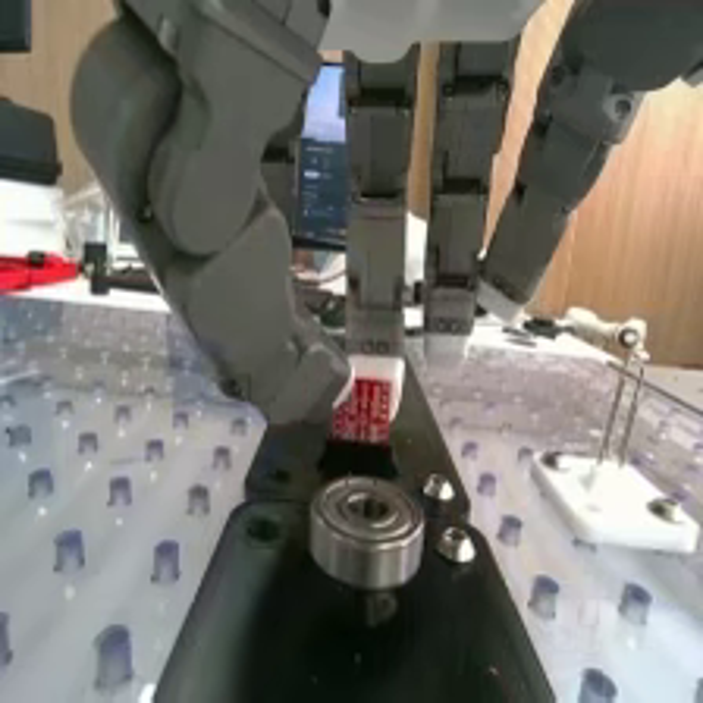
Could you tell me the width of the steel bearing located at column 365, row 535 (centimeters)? Somewhere near 2.2 cm.
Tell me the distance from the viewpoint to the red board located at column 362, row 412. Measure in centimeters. Maybe 14.9 cm.
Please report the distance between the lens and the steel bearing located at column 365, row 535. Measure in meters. Close to 0.084 m.
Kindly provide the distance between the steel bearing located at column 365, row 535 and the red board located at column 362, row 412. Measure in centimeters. I'd say 6.6 cm.
